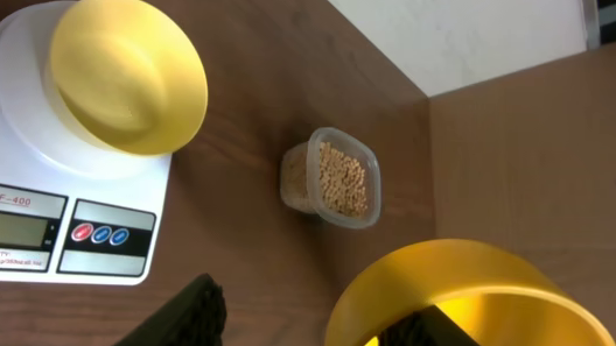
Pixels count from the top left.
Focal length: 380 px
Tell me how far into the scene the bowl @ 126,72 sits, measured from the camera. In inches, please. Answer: 12.0 inches
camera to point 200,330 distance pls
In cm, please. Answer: 8.1 centimeters
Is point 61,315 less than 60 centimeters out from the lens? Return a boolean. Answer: True
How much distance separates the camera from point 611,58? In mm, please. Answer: 775 millimeters
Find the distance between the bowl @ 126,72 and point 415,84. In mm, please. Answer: 797 millimeters
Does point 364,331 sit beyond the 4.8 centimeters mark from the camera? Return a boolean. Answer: True
